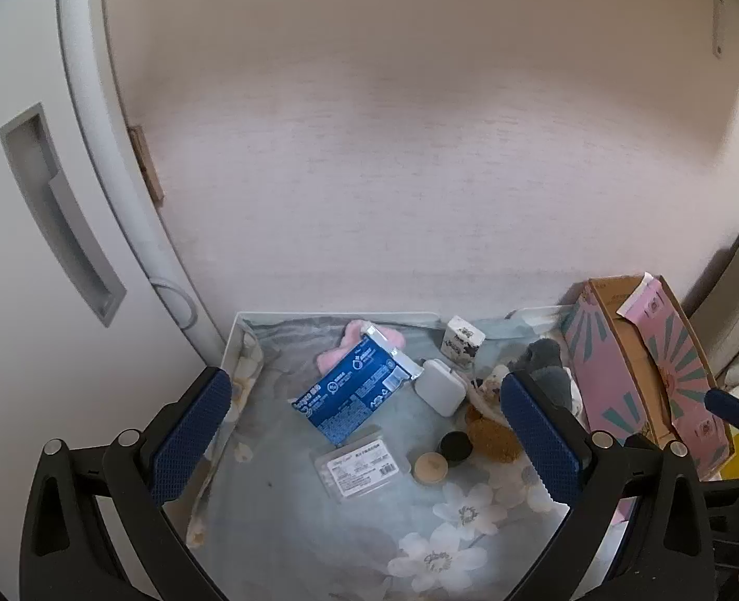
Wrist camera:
[request] Find the depth of the beige round lid at (429, 466). In metres, please.
[reply] The depth is 0.339 metres.
[request] How far does the black round lid at (456, 445) lie from the point of view of this shot? In metres, please.
[reply] I'd say 0.336 metres.
[request] what depth is the white square case at (438, 393) at
In metres, please.
[reply] Approximately 0.380 metres.
[request] Give me the direct distance from the black round lid at (456, 445) to the blue packet at (351, 396). In metres, please.
[reply] Around 0.136 metres.
[request] Can you estimate how far the beige round lid at (429, 466) is from the white square case at (438, 393)? In metres, please.
[reply] ~0.092 metres
[request] Guess how far the surface at (589, 406) is from the lens. In metres, please.
[reply] That's 0.328 metres.
